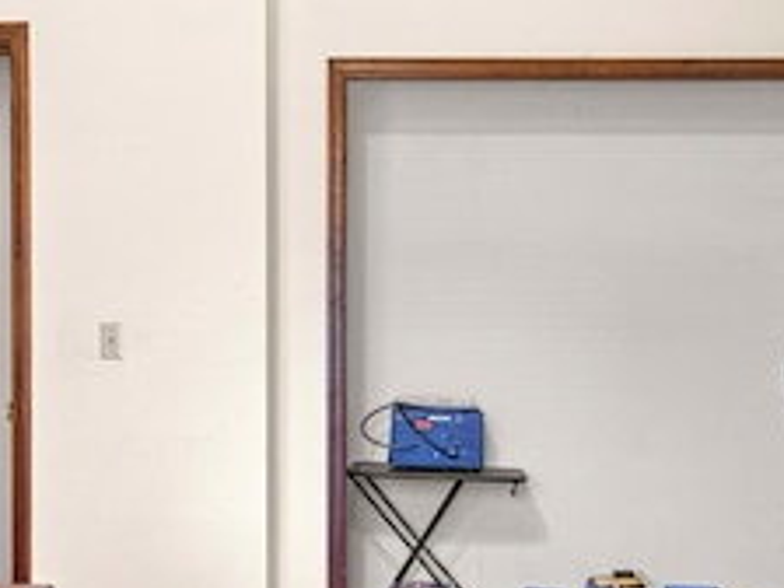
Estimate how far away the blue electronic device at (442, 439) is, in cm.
366.8
